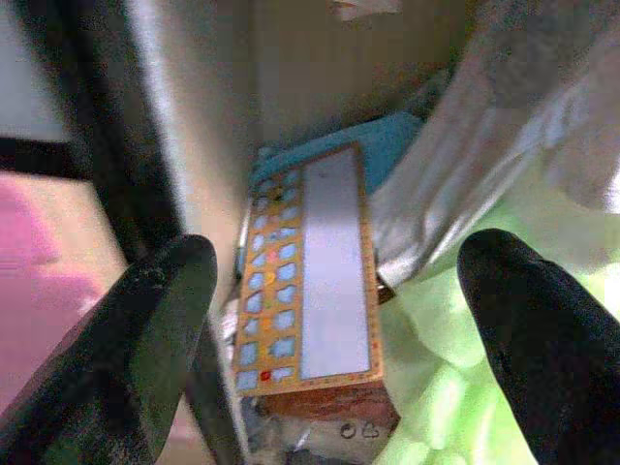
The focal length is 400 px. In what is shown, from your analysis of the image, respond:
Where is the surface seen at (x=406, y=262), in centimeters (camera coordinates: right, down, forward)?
(11.1, 3.3, 45.9)

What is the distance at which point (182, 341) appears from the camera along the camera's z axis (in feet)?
0.265

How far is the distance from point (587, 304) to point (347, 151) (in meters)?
0.562

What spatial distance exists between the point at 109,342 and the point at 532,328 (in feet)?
0.237

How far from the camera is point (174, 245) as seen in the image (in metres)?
0.090

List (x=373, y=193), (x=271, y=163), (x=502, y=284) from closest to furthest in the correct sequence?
1. (x=502, y=284)
2. (x=373, y=193)
3. (x=271, y=163)

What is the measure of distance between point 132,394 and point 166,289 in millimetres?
19

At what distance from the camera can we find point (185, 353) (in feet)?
0.275

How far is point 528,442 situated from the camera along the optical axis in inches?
2.79

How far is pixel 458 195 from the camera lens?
412mm

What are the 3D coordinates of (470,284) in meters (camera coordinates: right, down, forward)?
(0.039, 0.012, 0.097)

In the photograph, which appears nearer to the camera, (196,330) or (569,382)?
(569,382)

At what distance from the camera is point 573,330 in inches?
2.43

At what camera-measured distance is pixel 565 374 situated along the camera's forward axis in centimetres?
6.2

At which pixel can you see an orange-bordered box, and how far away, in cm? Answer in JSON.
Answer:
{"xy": [310, 280], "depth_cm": 51.4}

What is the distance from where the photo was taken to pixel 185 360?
3.32 inches

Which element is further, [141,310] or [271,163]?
[271,163]

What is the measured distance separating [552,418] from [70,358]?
7.7 cm
